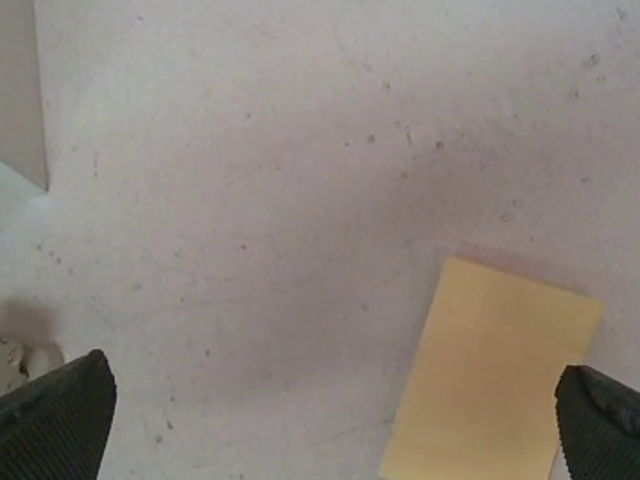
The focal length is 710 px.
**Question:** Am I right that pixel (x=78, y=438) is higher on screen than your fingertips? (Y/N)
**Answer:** N

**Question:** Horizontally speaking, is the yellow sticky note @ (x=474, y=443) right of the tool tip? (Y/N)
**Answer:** Y

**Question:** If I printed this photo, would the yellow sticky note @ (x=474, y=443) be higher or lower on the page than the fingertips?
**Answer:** lower

